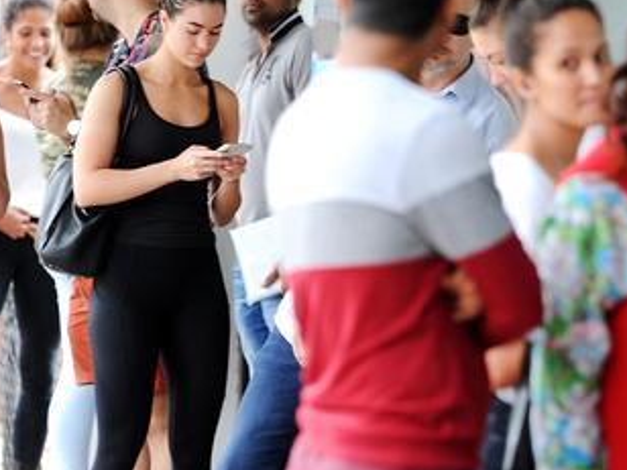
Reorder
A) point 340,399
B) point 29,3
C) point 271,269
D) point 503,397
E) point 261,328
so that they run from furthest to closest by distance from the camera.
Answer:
point 29,3, point 261,328, point 271,269, point 503,397, point 340,399

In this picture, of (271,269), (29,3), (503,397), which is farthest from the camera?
(29,3)

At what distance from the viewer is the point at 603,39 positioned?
7730mm

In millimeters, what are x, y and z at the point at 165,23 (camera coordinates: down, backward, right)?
(-609, -12661, -424)

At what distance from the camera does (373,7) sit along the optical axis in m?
6.87

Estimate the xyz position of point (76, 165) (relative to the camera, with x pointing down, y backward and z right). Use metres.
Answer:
(-0.20, -12.53, -0.68)

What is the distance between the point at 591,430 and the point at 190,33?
18.7ft

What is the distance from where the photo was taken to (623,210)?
22.5ft

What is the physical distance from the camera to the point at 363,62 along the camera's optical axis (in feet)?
22.6

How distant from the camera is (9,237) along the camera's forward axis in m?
17.6

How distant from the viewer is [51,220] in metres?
12.9

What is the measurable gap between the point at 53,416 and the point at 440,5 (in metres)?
9.81

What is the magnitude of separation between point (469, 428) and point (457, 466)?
0.06 meters

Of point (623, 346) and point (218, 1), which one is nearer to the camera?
point (623, 346)

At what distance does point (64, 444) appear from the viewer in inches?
657

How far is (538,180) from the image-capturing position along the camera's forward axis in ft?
25.2

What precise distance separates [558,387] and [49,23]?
37.3 ft

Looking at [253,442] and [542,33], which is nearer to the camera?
[542,33]

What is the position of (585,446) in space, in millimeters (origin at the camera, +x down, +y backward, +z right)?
(334, -6910, 429)

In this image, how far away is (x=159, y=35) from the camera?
43.9 feet

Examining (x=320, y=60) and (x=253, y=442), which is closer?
(x=253, y=442)

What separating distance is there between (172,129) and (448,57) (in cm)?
242

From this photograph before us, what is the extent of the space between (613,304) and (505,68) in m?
1.80
